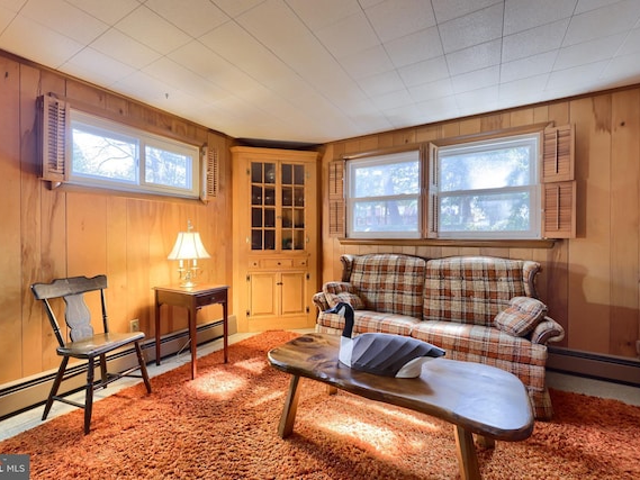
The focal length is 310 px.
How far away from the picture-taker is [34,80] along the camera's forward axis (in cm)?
207

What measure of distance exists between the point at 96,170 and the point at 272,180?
6.20 feet

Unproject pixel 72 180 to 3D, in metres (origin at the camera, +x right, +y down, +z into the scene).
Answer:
(-1.89, -0.46, 2.28)

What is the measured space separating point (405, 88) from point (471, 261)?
1652mm

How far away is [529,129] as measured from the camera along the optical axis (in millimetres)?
2830

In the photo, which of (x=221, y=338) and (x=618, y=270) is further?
(x=221, y=338)

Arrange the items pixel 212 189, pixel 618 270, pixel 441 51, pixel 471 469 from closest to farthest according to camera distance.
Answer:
pixel 471 469
pixel 441 51
pixel 618 270
pixel 212 189

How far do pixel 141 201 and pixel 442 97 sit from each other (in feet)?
9.32

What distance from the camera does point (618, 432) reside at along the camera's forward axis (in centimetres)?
182

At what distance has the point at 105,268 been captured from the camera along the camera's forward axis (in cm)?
249

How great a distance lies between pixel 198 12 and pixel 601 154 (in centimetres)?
316

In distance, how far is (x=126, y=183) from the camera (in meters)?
2.66

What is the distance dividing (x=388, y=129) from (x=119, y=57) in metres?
2.58

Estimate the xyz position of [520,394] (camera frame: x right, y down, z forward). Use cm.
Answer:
(89, 69, 140)

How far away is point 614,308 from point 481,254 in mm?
1031

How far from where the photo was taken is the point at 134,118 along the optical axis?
2663mm

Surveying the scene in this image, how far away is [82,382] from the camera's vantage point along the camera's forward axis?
230 centimetres

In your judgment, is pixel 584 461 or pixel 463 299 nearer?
pixel 584 461

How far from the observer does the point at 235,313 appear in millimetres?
3750

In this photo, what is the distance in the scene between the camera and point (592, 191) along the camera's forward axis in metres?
2.62

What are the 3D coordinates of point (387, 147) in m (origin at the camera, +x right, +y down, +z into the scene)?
(0.76, -1.06, 3.52)

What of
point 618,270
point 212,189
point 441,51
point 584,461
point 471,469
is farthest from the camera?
point 212,189

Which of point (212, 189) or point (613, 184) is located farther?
point (212, 189)
